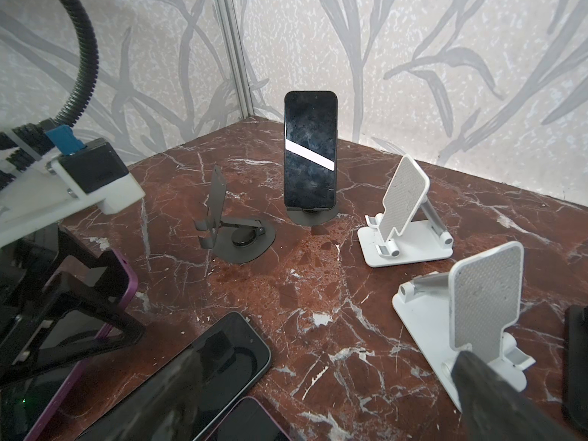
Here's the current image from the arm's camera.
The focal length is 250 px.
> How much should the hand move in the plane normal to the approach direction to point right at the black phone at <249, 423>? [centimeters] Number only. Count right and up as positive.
-5.9, -12.9
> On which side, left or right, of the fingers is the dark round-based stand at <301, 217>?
left
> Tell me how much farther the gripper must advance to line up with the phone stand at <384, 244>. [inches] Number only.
8.4
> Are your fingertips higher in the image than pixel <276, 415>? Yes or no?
yes
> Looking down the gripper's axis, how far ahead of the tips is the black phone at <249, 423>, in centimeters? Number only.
4.4
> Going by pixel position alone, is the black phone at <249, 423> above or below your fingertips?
below
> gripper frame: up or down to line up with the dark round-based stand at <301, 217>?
down
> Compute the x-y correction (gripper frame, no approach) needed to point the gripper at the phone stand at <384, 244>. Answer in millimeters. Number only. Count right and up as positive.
73, -86
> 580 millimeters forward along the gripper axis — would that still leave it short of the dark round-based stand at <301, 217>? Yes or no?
no
